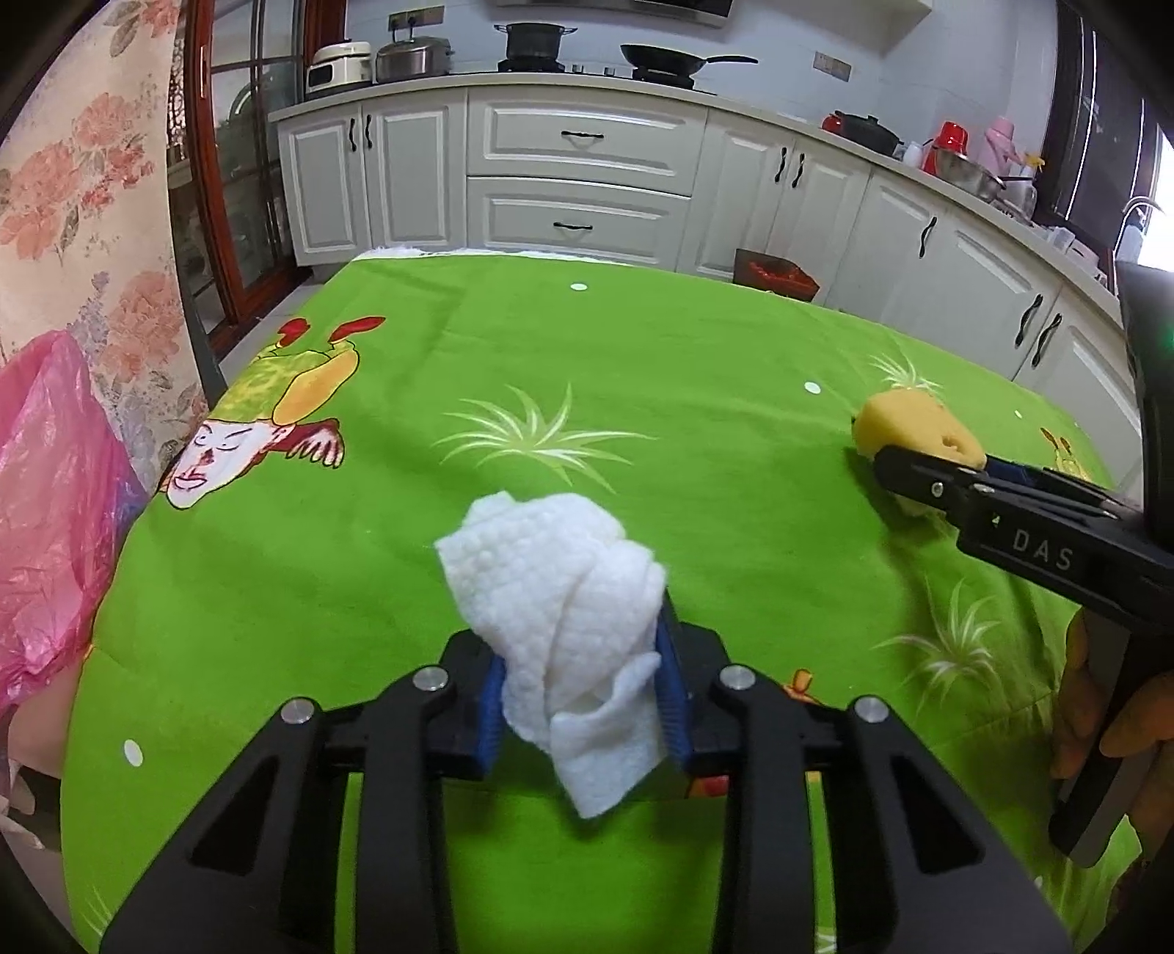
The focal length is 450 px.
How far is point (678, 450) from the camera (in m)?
0.18
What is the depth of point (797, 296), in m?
1.22
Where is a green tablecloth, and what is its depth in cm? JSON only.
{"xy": [660, 352], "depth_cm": 22.3}
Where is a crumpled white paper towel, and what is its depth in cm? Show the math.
Location: (557, 573)
Endpoints: (506, 671), (661, 605)
Size in the image = √((661 − 506)² + (671 − 605)²) = 168 px
True size ≈ 3.6 cm
Distance = focal length × true size ÷ size in the image = 450 × 3.6 ÷ 168 = 9.6 cm
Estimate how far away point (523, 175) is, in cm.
120.4
